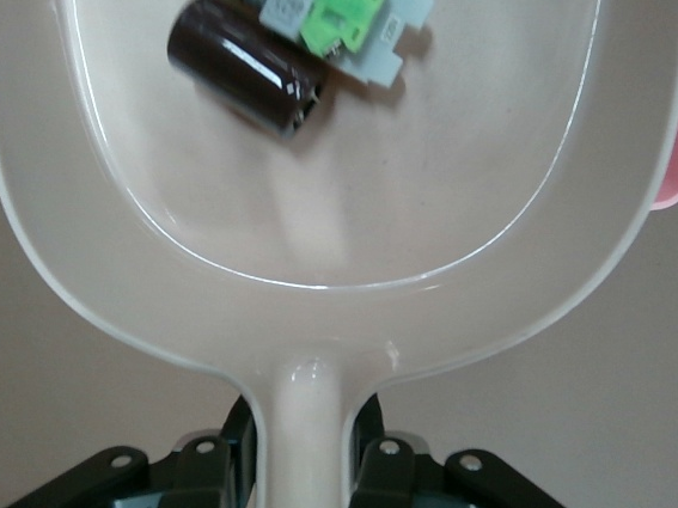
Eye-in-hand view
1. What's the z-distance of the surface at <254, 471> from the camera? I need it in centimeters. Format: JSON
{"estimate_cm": 13.9}
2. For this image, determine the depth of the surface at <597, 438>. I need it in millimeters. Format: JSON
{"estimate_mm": 453}
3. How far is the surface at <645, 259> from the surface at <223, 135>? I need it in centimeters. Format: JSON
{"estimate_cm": 35.0}
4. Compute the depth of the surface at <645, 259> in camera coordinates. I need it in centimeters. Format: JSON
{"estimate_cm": 36.8}
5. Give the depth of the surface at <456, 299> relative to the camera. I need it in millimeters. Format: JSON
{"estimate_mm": 161}
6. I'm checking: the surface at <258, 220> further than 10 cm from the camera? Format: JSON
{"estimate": true}
